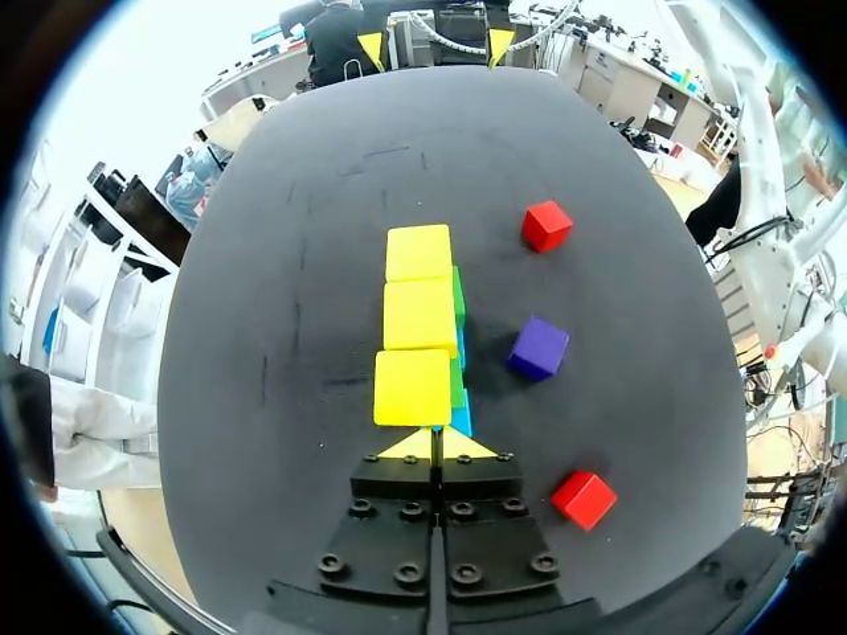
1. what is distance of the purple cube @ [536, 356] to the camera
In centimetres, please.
roughly 16.8 centimetres
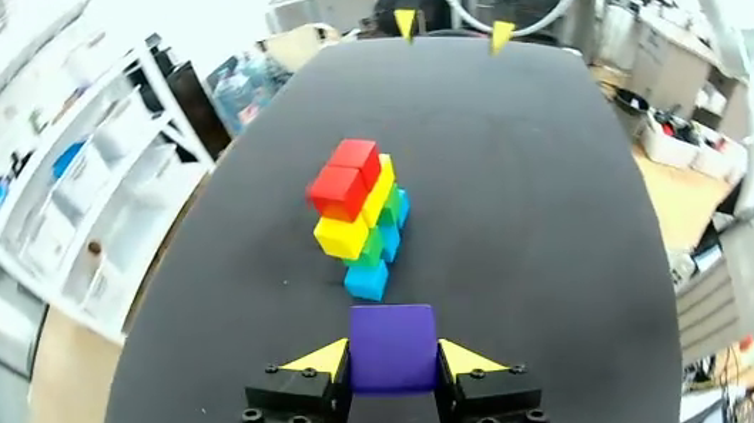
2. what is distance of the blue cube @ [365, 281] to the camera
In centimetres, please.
roughly 26.3 centimetres
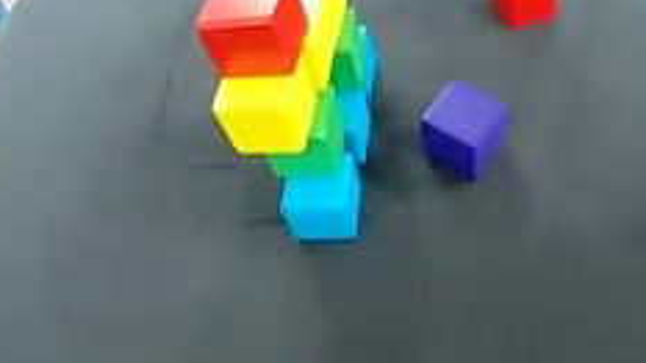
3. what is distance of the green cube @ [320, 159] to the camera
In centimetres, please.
roughly 25.0 centimetres
